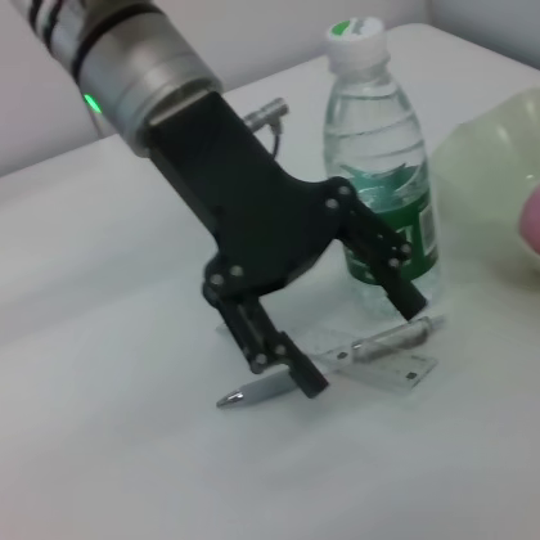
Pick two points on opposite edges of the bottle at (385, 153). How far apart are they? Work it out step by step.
Real span ≈ 6.0 cm
Edges: (324, 160), (426, 150)
Apparent span = √((426 - 324)² + (160 - 150)²) = 102 px
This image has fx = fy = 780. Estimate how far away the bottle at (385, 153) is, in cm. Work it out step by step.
Distance from the camera = focal length · real span / apparent span = 780 · 6.0 / 102 = 45.9 cm
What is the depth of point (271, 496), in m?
0.411
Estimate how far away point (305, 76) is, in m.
0.853
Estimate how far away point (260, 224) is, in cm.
35.7
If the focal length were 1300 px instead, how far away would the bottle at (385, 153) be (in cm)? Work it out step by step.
Distance from the camera = focal length · real span / apparent span = 1300 · 6.0 / 102 = 76.5 cm
